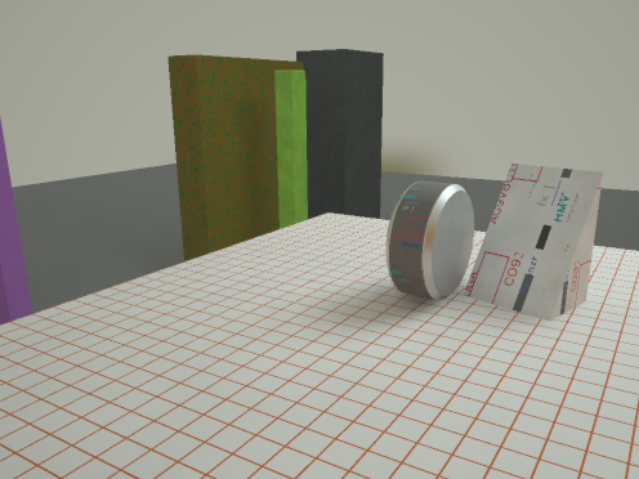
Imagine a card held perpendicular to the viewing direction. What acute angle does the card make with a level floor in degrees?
75
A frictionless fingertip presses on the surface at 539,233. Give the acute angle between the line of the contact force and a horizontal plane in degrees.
30
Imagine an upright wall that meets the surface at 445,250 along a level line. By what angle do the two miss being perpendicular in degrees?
90
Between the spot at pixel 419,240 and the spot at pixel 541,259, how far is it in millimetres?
92
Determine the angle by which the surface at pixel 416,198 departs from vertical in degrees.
56
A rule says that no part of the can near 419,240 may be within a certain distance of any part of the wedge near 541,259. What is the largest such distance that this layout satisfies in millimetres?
5
